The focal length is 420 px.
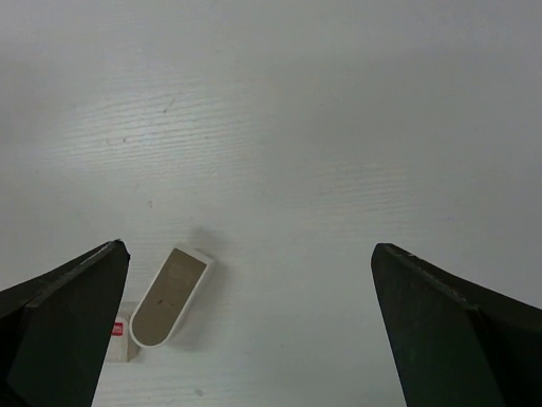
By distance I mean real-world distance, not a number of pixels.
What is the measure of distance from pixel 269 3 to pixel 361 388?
0.270 meters

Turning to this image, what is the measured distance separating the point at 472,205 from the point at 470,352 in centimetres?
21.5

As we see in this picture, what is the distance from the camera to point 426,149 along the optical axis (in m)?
0.283

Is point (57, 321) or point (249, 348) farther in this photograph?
point (249, 348)

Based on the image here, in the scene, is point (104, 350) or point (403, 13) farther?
point (403, 13)

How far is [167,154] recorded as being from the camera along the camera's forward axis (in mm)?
290

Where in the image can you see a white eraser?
(120, 337)

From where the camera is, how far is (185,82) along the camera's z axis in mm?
293

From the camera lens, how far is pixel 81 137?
29.3cm

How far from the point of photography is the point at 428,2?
291 mm

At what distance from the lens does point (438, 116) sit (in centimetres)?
28.4

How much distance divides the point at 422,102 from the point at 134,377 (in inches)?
10.62

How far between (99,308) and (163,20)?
24.3 centimetres

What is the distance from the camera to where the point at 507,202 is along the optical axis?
0.278 metres

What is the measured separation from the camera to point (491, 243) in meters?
0.276

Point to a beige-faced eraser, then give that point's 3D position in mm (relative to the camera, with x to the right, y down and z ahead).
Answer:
[169,296], at (-61, 56, 247)

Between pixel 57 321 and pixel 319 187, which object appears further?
pixel 319 187

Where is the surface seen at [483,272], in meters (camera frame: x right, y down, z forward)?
(0.136, 0.044, 0.275)

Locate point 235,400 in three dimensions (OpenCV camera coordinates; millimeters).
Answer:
(-24, 129, 275)
